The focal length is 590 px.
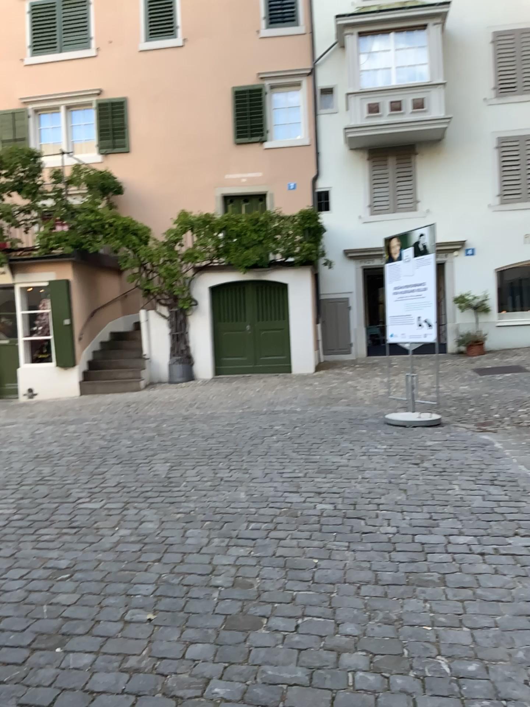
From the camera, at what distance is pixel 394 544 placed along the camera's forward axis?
10.9ft

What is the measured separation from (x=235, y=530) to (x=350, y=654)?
1440 millimetres

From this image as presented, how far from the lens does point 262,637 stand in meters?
2.44

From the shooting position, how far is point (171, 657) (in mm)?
2334

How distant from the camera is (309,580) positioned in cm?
293

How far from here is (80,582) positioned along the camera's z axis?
300cm

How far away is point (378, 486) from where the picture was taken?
4.38 metres

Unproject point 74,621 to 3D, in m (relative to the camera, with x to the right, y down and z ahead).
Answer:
(-0.85, 1.23, 2.62)

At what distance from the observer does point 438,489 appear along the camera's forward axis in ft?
13.9

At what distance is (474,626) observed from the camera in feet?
8.07

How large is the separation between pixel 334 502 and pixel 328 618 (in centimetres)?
152

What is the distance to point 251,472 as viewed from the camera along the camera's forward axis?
4922mm

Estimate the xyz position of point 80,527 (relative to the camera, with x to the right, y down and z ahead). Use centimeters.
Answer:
(-119, 117, 380)

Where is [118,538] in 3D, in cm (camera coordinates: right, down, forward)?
(-88, 117, 357)
